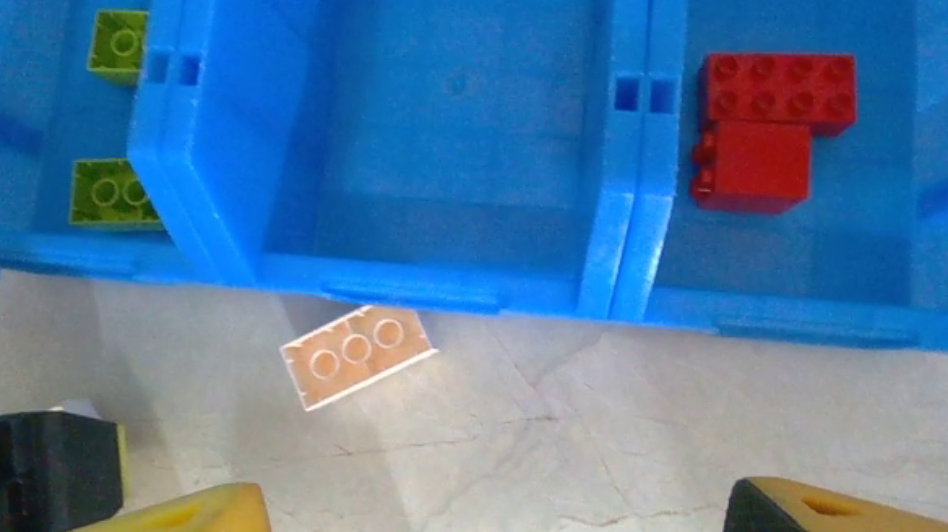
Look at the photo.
Looking from the camera, where would a wedge on the small red lego located at (749, 86) stop it from drifting sideways into the lime green lego located at (117, 39), right or left?
Options: left | right
left
If tape were laid horizontally from the left edge of the picture, which would it reach only using more tape, the lime green lego located at (117, 39) or the small red lego located at (749, 86)?
Options: the small red lego | the lime green lego
the small red lego
